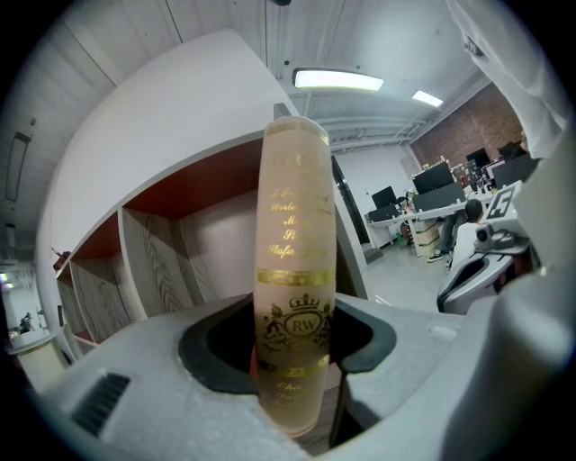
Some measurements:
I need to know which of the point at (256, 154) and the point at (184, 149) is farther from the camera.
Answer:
point at (184, 149)
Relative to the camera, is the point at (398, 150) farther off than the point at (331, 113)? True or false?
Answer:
True
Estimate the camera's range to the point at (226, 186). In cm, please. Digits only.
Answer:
20.8
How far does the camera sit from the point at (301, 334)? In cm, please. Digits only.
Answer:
6.5
